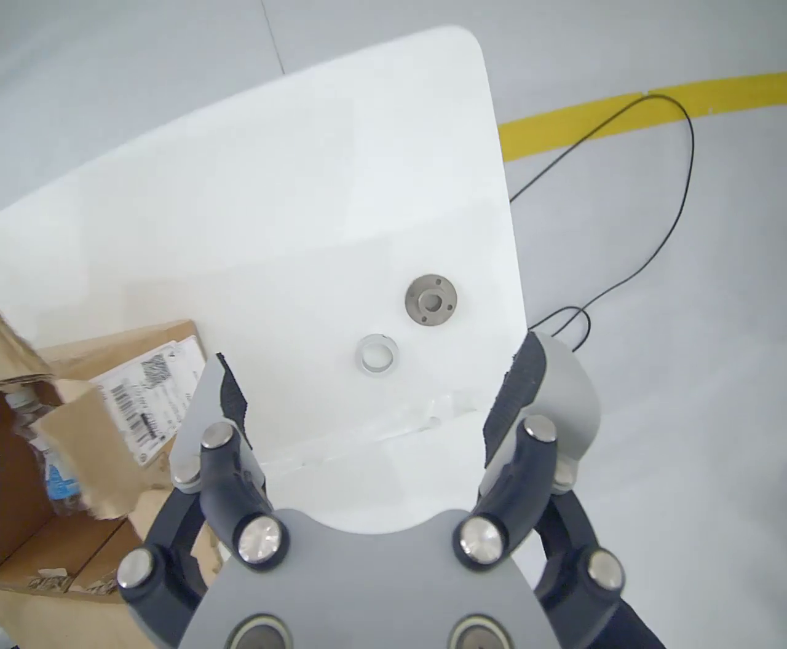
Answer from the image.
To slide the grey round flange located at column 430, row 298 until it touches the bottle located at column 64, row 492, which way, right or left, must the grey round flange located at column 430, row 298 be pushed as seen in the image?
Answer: left
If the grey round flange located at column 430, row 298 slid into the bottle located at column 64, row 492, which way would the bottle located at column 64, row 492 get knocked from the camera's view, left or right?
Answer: left
